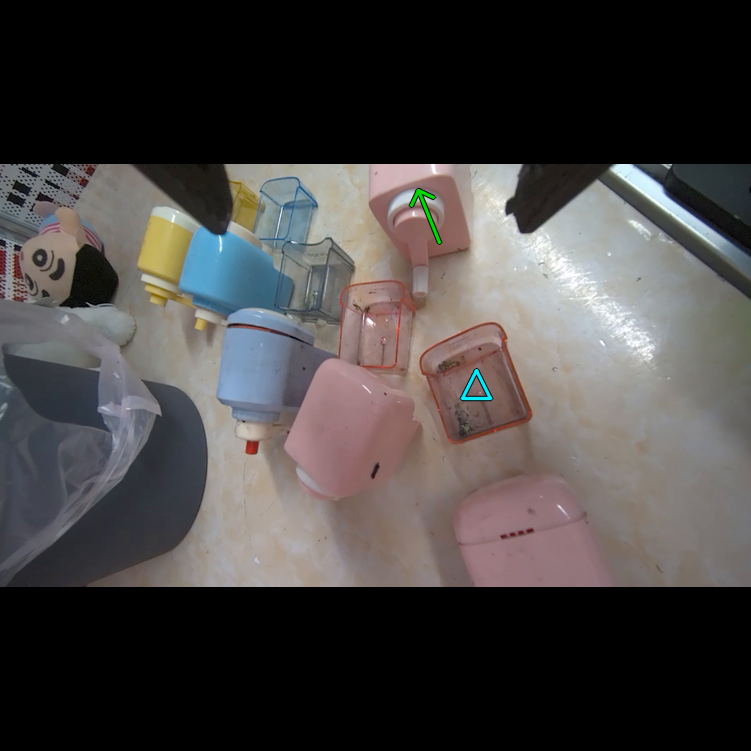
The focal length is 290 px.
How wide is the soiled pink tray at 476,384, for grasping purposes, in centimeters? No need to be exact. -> 6
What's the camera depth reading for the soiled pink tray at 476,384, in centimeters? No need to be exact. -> 21
